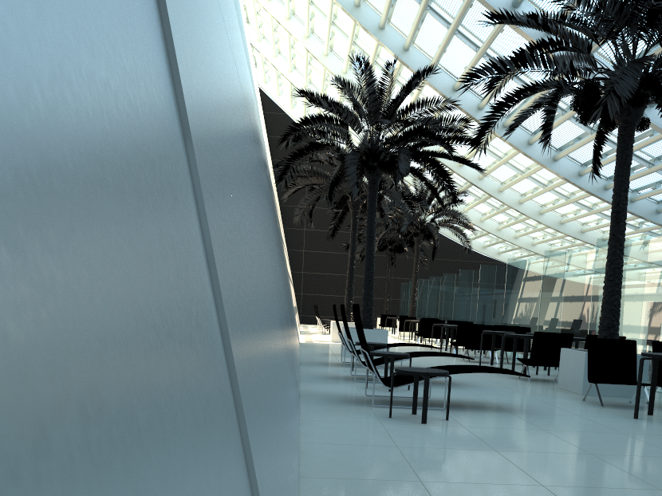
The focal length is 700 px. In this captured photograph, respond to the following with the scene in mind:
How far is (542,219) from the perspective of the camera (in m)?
28.8

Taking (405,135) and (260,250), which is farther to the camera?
(405,135)

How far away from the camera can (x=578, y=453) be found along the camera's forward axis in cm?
553

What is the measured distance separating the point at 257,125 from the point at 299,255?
28182 mm

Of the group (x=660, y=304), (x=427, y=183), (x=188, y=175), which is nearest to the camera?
(x=188, y=175)

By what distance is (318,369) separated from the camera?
39.5ft

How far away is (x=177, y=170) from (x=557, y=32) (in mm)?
10137

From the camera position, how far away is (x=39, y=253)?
64cm

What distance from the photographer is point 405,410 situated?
24.8 feet

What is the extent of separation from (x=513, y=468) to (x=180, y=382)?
4233mm

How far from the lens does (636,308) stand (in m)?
12.3

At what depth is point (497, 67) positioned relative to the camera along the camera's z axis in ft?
35.8

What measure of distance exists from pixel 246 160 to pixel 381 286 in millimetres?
36184

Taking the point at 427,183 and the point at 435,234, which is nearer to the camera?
the point at 427,183

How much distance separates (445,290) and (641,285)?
1509cm

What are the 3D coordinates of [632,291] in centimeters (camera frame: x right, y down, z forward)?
(545, 76, 1250)

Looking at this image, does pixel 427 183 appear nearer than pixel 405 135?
No

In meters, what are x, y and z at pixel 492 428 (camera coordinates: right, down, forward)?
(1.59, 1.75, 6.59)

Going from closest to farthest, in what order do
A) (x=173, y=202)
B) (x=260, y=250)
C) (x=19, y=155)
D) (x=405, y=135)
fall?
(x=19, y=155), (x=173, y=202), (x=260, y=250), (x=405, y=135)

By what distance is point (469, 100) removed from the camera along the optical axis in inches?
898

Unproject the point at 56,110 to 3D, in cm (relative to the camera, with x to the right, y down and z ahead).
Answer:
(-29, -14, 80)

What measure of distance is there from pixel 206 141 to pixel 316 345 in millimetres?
17340

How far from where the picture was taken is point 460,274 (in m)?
24.4
